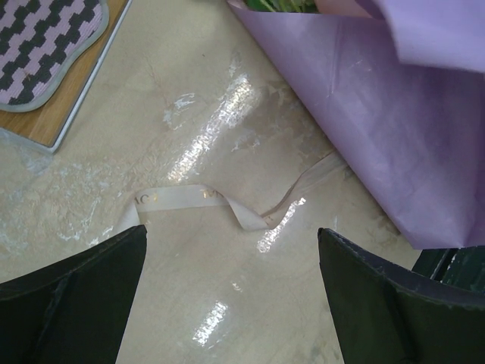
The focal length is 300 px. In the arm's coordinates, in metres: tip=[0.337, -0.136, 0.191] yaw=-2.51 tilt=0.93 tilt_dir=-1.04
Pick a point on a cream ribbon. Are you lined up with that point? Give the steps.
Cream ribbon: at (162, 199)
Where the gripper would land if lowered vertically: (213, 219)
Gap right in the picture ≈ -0.056 m
Gap up in the picture ≈ 0.022 m
Picture right, in the arm's axes = (cos(yaw), sin(yaw)) = (cos(-2.51), sin(-2.51)) = (-0.807, -0.590)
Picture up, in the arm's axes = (-sin(yaw), cos(yaw)) = (0.590, -0.807)
Move = gap right * picture right + gap up * picture up = -0.056 * (-0.807, -0.590) + 0.022 * (0.590, -0.807) = (0.058, 0.015) m
Target = tip + move = (0.337, -0.136) + (0.058, 0.015) = (0.395, -0.121) m
Length of the move = sqrt(0.058^2 + 0.015^2) = 0.060 m
Lined up (within 0.02 m)? 0.060 >= 0.02, so no
